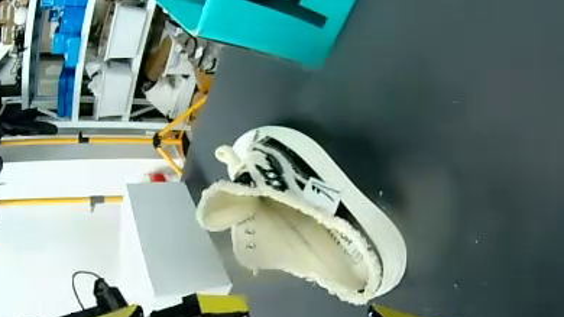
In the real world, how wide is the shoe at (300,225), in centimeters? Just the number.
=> 12.4
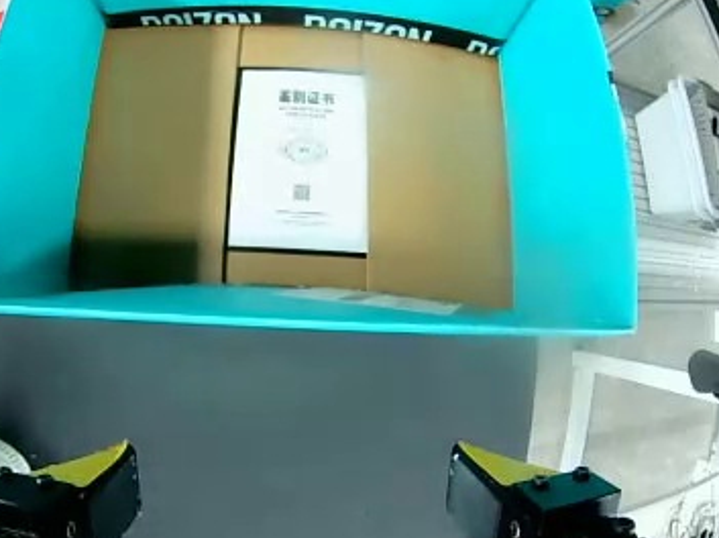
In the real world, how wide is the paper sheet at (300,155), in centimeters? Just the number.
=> 11.1
